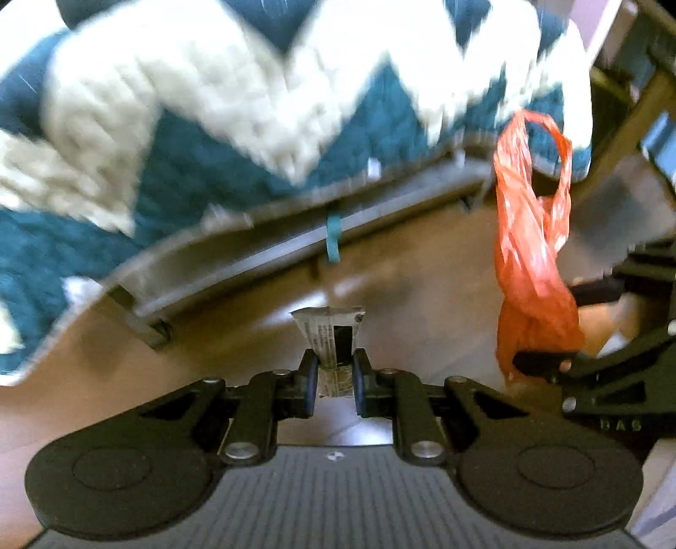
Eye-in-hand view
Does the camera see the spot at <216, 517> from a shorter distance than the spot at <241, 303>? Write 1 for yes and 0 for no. 1
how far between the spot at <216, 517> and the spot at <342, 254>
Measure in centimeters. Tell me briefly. That's roughly 44.6 cm.
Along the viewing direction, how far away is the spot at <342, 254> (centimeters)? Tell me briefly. Approximately 47.7 cm.
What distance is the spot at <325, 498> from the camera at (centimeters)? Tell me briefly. It's roughly 4.6 cm from the lens.
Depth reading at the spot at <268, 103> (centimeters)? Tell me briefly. 16.1 cm from the camera.
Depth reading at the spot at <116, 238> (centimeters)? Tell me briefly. About 19.5 cm from the camera.
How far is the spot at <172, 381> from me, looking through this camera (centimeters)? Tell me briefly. Roughly 37.9 cm from the viewpoint.
